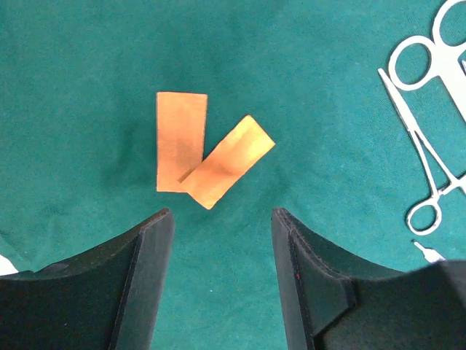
**Looking at the picture, what's the actual width of the yellow strip at (246, 144)? (Unit: m) Answer in JSON.**
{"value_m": 0.023}

**What would a ruler say the yellow strip at (246, 144) is, lengthwise? (Unit: m) Answer in JSON.**
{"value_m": 0.057}

**If I'm looking through this camera, how far away is the green cloth? (Unit: m) Answer in JSON.**
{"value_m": 0.134}

